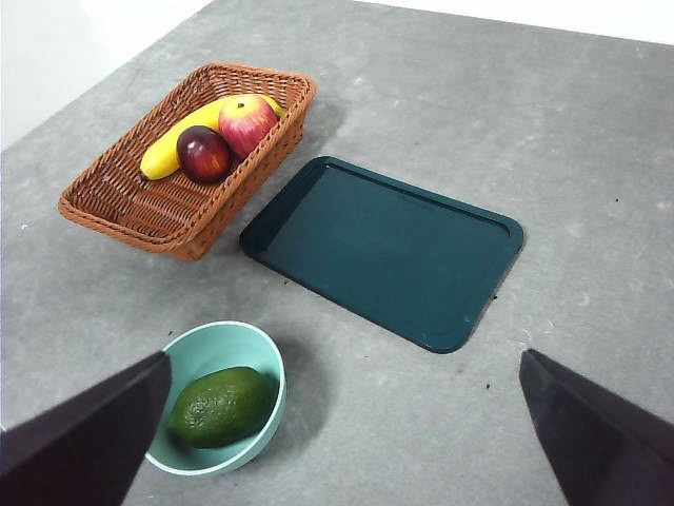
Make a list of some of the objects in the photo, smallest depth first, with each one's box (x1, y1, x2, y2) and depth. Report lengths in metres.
green avocado: [167, 367, 278, 448], 0.359 m
mint green bowl: [145, 322, 286, 475], 0.405 m
dark green tray: [240, 157, 523, 353], 0.464 m
red apple: [177, 125, 232, 183], 0.539 m
red apple: [219, 94, 278, 159], 0.544 m
brown wicker basket: [58, 63, 316, 259], 0.553 m
yellow banana: [140, 94, 285, 180], 0.567 m

